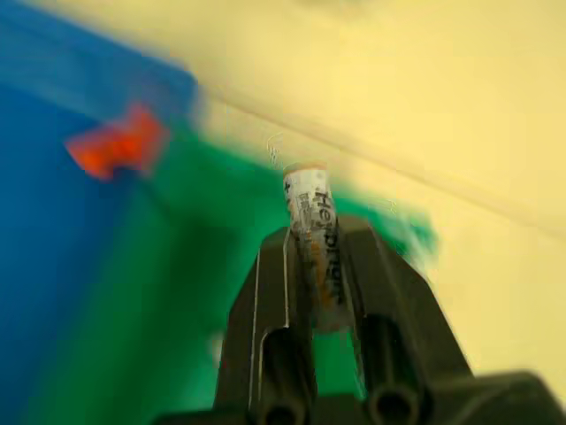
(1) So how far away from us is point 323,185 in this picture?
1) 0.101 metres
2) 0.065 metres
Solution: 1
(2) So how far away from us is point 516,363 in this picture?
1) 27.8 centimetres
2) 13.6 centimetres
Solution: 1
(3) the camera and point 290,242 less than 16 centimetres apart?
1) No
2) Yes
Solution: 2
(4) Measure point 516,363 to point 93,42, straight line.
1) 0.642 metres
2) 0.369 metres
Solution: 2
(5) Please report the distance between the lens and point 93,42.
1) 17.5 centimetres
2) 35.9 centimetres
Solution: 1
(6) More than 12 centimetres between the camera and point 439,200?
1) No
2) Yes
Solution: 2
